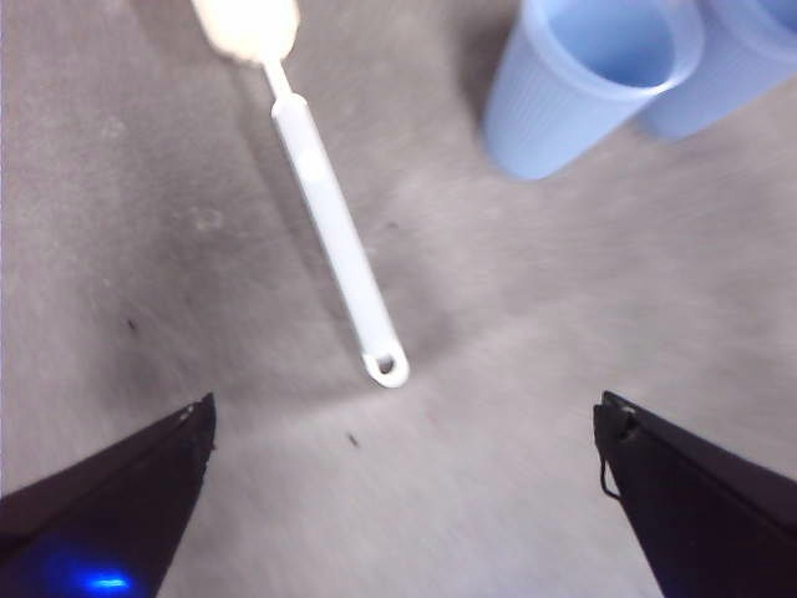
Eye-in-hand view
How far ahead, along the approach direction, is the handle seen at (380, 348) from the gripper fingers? About 15.1 centimetres, forward only.
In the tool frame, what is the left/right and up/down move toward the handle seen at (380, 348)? It's 1.4 centimetres to the left and 5.5 centimetres down in the gripper's frame.
